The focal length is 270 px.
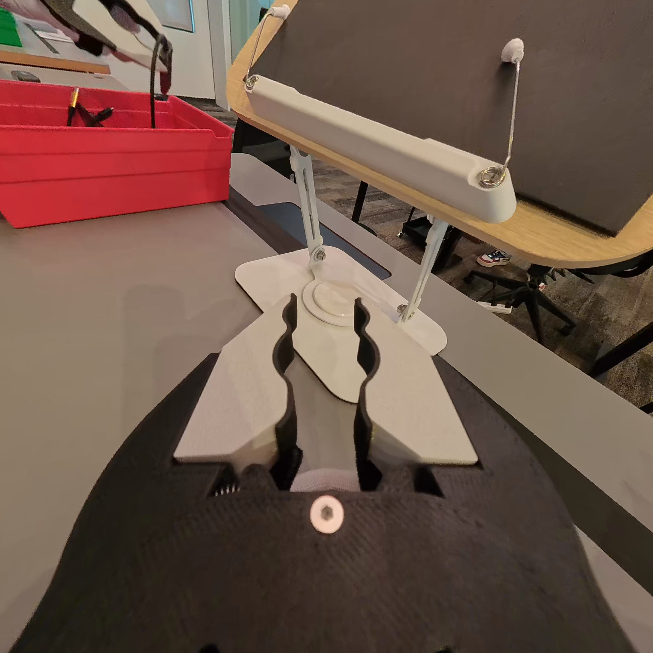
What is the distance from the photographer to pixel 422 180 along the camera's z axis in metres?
0.15

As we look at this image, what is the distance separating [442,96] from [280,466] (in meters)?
0.26

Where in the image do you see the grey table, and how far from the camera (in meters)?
(106, 300), 0.266 meters

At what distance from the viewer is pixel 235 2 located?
364.5 cm

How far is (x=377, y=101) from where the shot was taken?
18.2 cm

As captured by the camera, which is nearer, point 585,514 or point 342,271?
point 585,514

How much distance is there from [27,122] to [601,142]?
0.65m

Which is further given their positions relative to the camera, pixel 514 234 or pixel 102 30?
pixel 102 30

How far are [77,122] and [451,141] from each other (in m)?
0.56

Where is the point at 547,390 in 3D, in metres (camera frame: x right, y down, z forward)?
(0.230, 0.067, 0.285)

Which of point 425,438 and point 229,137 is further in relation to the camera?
point 229,137

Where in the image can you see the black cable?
[153,88]

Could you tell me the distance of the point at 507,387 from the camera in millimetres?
279

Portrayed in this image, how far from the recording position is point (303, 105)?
0.18 m

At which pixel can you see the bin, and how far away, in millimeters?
(106,169), 328 millimeters

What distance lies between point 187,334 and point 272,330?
0.19m

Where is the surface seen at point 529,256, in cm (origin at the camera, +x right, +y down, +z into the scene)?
(10.4, -3.6, 14.0)

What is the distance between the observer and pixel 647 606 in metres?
0.17

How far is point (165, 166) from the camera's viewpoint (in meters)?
0.37

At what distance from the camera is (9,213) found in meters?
0.30

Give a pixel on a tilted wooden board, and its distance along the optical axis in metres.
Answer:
(459,219), 0.154 metres
